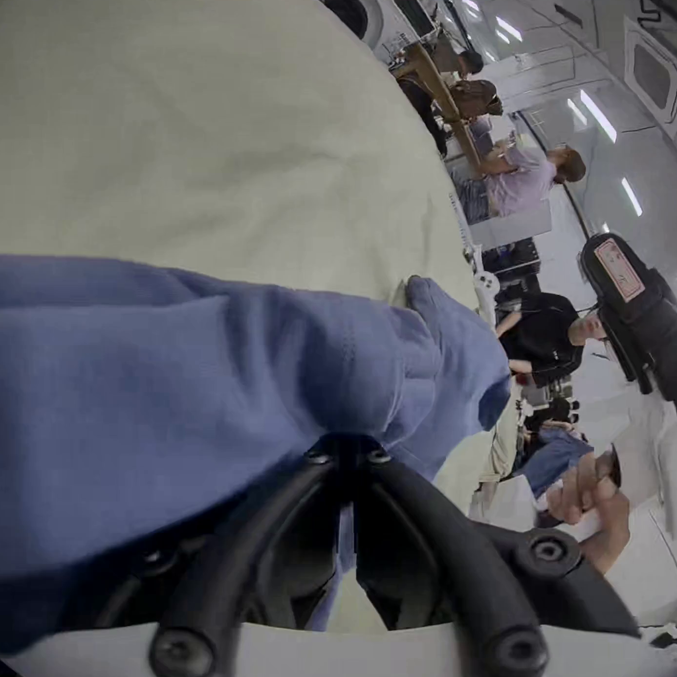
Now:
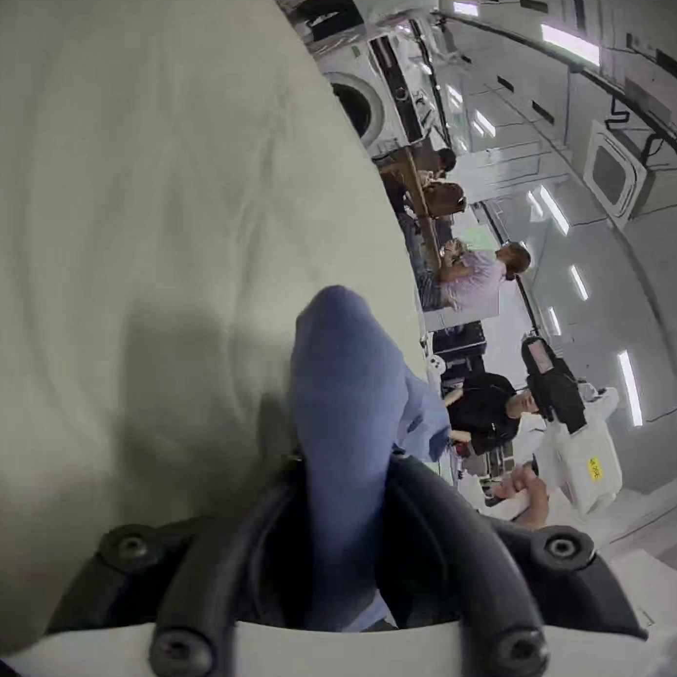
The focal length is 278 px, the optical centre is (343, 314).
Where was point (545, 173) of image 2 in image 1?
[583, 78]
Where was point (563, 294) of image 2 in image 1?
[616, 208]
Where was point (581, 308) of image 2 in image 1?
[636, 225]
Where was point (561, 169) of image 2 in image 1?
[599, 73]
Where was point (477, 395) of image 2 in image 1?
[536, 319]
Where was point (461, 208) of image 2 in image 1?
[497, 111]
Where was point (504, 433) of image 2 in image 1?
[566, 363]
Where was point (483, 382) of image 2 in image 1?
[541, 304]
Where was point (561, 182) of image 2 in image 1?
[602, 87]
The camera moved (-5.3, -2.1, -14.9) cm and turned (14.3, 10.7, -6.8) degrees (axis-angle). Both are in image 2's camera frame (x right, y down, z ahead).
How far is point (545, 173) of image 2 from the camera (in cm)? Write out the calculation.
Same point in image 1: (583, 78)
Lens distortion: too large to triangulate
Estimated depth ≈ 531.1 cm
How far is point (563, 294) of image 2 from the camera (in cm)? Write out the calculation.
Same point in image 1: (616, 208)
Lens distortion: too large to triangulate
Estimated depth ≈ 510.3 cm
